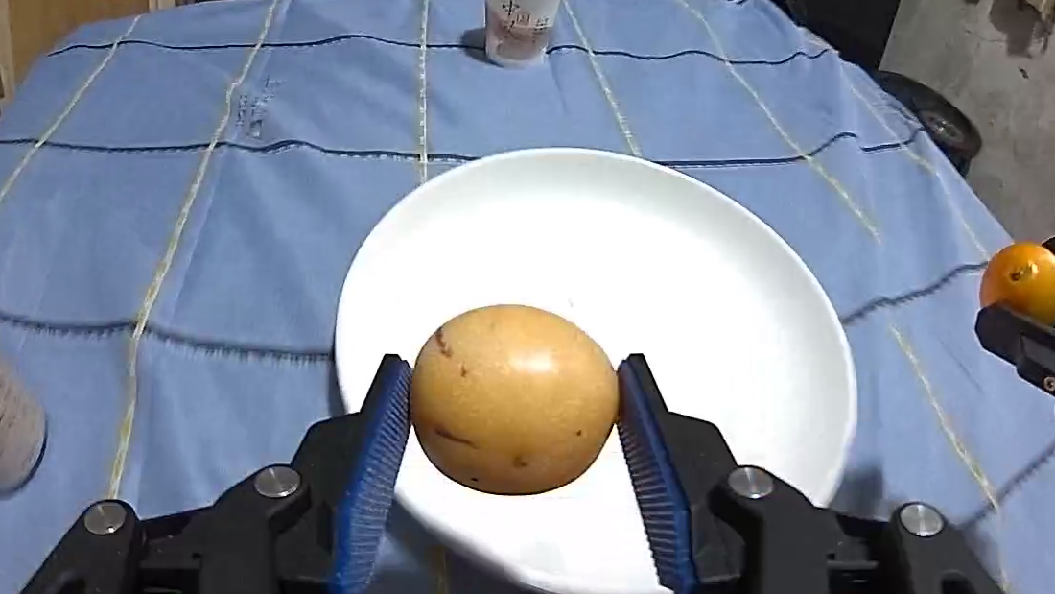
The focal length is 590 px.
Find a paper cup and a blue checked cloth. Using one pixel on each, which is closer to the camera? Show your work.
Paper cup: pixel (521, 11), depth ≈ 46.0 cm
Blue checked cloth: pixel (233, 218), depth ≈ 33.4 cm
Depths: 33.4 < 46.0
Answer: blue checked cloth
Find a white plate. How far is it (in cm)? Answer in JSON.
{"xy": [617, 247], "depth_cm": 34.4}
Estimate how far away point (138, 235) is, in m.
0.31
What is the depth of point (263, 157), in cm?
37.5
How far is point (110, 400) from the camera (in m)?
0.24
